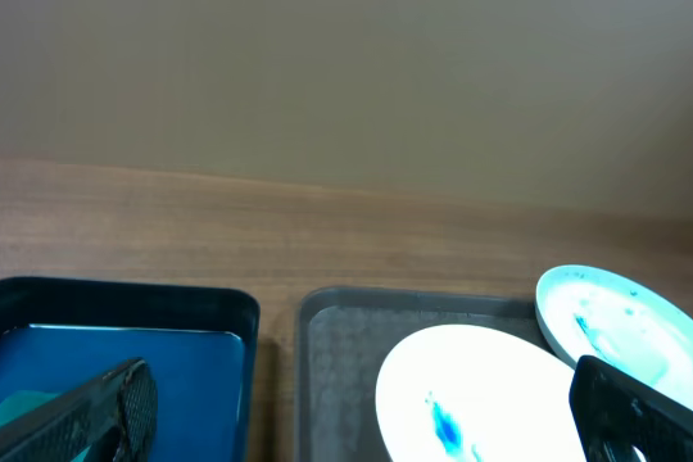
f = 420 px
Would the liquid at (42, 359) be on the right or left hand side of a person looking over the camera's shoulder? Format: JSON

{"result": "left"}

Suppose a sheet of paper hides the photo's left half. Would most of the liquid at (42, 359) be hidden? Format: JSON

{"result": "yes"}

